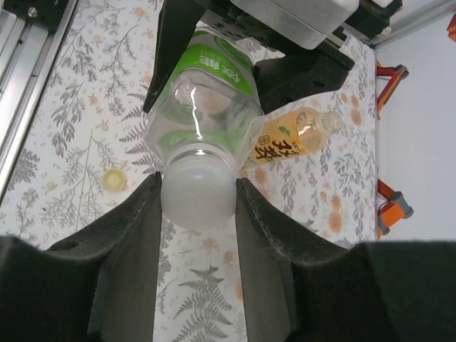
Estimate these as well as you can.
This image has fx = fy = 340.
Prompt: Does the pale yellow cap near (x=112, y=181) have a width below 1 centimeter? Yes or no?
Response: no

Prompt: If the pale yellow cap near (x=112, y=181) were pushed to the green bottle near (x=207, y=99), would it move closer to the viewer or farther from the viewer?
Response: closer

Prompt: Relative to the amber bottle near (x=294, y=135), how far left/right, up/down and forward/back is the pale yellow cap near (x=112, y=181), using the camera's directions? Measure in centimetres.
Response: left: 24.3 centimeters, then down: 6.2 centimeters, then forward: 3.4 centimeters

